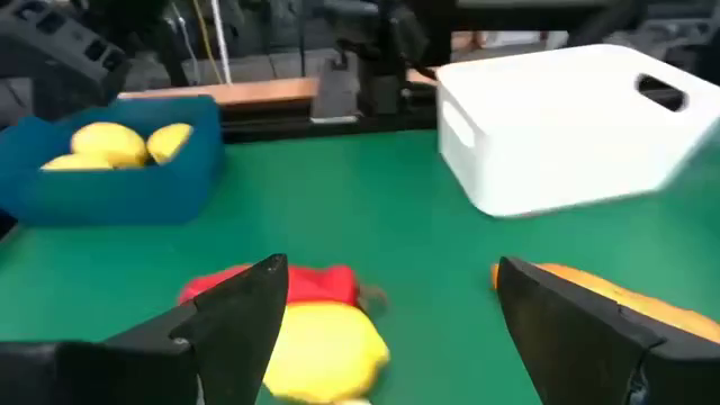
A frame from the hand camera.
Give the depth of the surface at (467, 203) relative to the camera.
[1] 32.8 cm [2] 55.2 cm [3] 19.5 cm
[1]
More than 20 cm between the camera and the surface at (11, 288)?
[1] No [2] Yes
[2]
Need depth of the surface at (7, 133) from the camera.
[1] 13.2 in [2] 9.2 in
[1]
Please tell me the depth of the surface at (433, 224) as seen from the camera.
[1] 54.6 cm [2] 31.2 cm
[2]
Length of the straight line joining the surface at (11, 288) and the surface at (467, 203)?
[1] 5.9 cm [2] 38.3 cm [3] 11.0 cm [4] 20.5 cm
[2]
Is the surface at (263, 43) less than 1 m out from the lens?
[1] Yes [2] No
[2]
